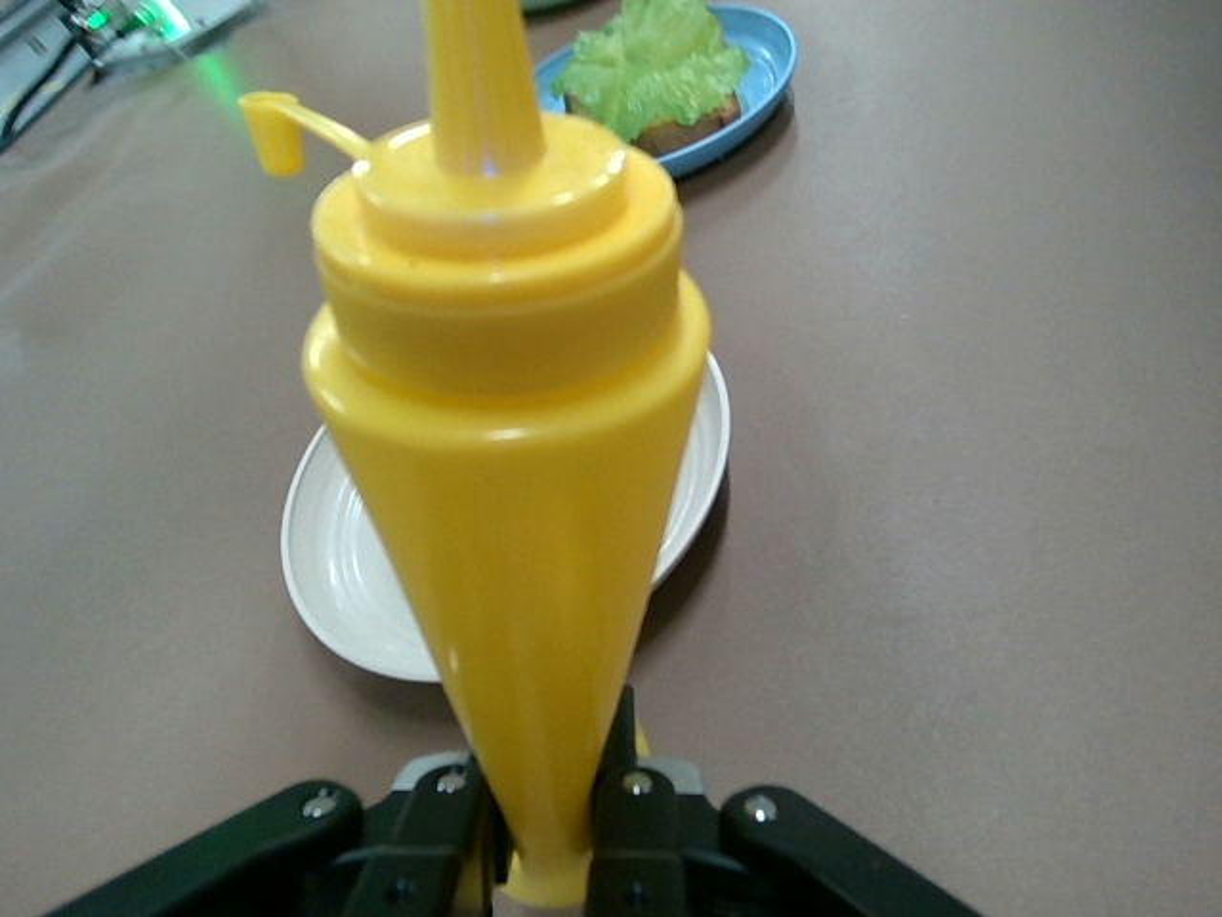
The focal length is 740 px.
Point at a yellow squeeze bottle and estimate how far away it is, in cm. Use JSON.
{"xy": [501, 383], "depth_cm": 7.1}
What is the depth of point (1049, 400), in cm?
27.9
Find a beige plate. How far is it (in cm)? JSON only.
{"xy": [354, 575], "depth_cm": 30.6}
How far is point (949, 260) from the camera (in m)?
0.336
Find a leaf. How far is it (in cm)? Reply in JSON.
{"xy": [650, 46], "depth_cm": 45.1}
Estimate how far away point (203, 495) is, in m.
0.385
